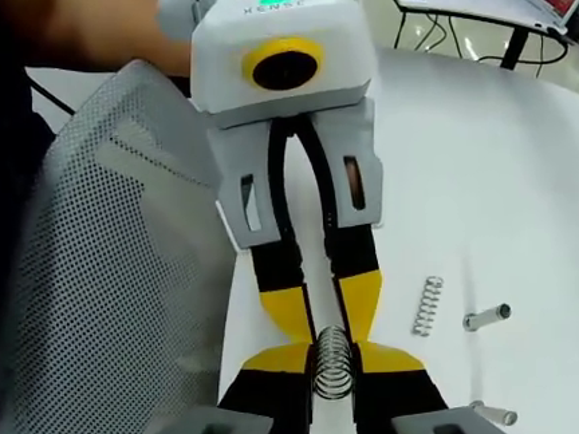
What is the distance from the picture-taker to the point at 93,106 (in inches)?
6.25

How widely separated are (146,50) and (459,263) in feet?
1.055

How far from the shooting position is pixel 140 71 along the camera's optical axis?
0.183 metres

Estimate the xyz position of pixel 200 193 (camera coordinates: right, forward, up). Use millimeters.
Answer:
(-92, 284, 24)

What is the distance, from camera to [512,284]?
0.657ft

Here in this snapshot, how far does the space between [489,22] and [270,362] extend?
0.408 meters

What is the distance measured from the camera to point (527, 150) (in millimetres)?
270

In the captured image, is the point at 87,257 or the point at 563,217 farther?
the point at 563,217

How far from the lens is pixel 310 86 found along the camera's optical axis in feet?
0.334

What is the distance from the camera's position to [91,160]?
0.169 meters

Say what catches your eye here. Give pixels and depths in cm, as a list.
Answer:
- spring (335, 363): 10.7 cm

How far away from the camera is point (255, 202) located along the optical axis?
132mm

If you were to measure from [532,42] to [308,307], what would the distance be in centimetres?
360.7

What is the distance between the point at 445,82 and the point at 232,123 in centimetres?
37.7

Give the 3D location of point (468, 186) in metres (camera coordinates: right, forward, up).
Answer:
(0.188, 0.257, 0.033)

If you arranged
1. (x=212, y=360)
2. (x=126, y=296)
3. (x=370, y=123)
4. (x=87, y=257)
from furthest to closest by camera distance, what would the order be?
(x=212, y=360)
(x=126, y=296)
(x=87, y=257)
(x=370, y=123)

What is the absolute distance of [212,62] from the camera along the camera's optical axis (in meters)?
0.078

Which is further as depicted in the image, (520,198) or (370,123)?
(520,198)
